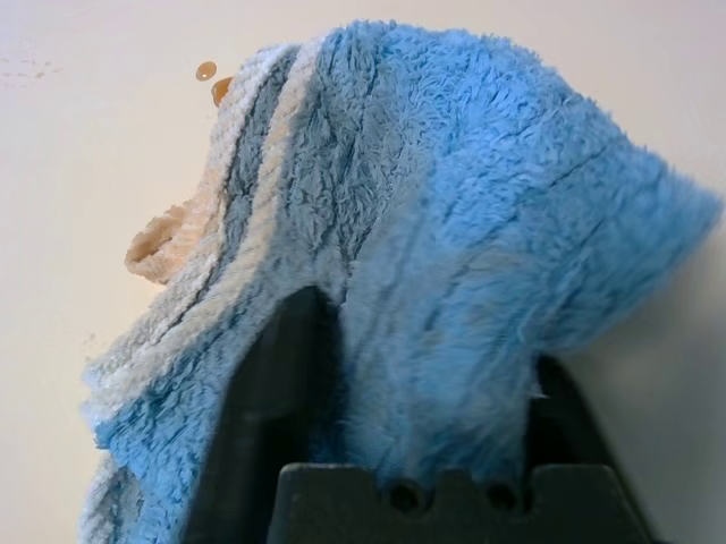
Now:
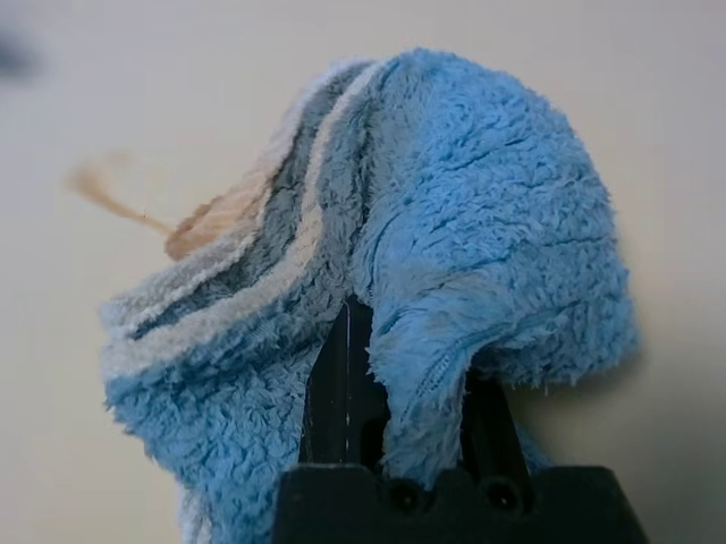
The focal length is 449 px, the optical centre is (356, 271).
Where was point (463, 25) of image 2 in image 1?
out of view
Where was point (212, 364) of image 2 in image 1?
moved
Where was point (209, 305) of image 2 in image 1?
moved
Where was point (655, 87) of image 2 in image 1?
out of view
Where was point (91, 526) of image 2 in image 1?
out of view
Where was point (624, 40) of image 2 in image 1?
out of view
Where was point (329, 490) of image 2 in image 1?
on the gripper
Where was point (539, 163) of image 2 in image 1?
moved
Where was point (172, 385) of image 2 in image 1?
moved
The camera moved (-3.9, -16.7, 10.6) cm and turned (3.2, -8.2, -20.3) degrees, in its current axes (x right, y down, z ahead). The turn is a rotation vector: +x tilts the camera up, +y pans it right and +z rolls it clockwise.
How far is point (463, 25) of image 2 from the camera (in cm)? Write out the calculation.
Same point in image 1: out of view, so can't triangulate
Estimated depth: about 16.3 cm
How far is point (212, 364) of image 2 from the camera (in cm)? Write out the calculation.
Same point in image 1: it moved, so can't triangulate
Estimated depth: about 9.6 cm
